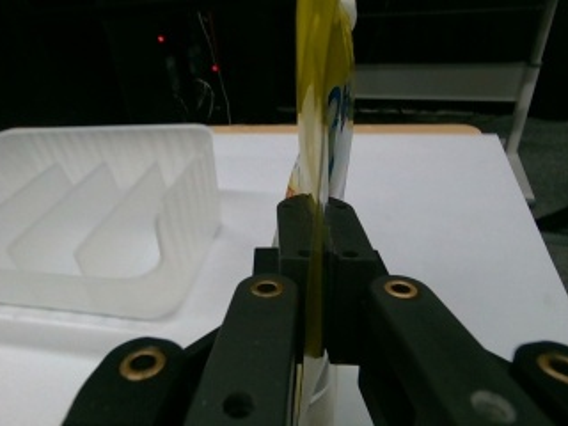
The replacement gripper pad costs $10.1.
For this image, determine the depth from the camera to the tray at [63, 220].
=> 332 mm.
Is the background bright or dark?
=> Mostly dark
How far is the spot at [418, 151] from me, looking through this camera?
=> 440 mm.
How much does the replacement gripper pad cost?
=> The replacement gripper pad costs $10.1.
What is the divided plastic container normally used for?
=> It is normally used for holding items in separate sections.
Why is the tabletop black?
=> It isn't black; it's white.
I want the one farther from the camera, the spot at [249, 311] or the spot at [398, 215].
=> The spot at [398, 215].
